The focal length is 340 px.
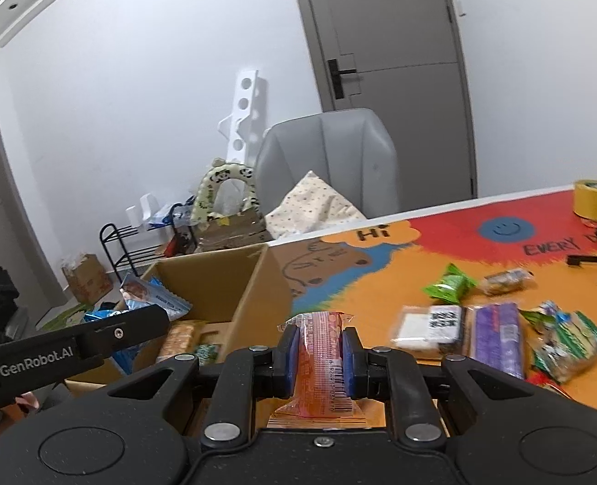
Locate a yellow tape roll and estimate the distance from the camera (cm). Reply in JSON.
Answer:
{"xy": [594, 199], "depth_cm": 39.7}

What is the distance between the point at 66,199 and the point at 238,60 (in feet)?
5.41

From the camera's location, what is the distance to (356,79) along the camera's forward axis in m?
1.76

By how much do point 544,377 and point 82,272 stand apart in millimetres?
2691

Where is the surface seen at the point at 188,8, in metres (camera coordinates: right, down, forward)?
(-0.675, -1.383, 1.620)

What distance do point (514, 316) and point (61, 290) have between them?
304.6 cm

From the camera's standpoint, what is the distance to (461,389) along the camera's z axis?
0.07 metres

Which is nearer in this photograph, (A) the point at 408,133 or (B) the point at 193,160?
(A) the point at 408,133

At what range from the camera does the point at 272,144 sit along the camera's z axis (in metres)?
1.12

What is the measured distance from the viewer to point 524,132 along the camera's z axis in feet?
3.95

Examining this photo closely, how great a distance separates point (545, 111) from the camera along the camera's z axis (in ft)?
3.24

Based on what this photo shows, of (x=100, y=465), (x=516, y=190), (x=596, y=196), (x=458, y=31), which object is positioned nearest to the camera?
(x=100, y=465)

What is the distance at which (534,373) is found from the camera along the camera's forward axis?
0.756ft

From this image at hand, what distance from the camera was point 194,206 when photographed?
5.751ft

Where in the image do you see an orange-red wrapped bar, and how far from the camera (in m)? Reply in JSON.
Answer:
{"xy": [321, 362], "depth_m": 0.120}

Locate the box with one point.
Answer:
(245, 288)

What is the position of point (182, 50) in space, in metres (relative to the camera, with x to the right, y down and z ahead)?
(-0.706, -1.138, 1.733)

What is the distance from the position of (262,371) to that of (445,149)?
2.09 metres

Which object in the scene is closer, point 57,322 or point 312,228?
point 312,228

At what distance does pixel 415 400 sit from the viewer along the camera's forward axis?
0.218 ft

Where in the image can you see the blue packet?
[148, 300]
